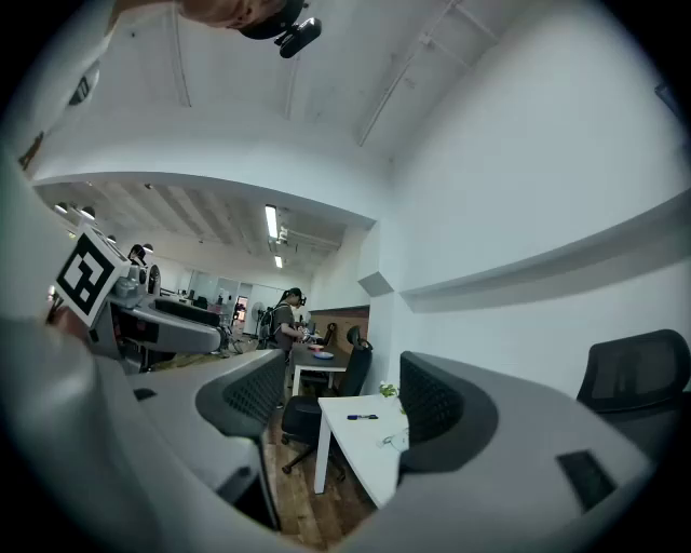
Query: If I'm looking through this camera, how far away is the pens near (362, 417)? I need it in meters.
Result: 0.62 m
Query: From where this photo was taken, how far away is point (364, 148)? I need it in meters.
Result: 1.69 m
Query: what is distance between the pens near (362, 417) and point (389, 366)
I need it in meters.
Result: 0.50 m
Query: Can you see whether point (329, 306) or point (393, 251) is farther from the camera?
Result: point (329, 306)
Query: Could you estimate how far point (492, 291) is from the camera? I need it in meters.
Result: 0.67 m
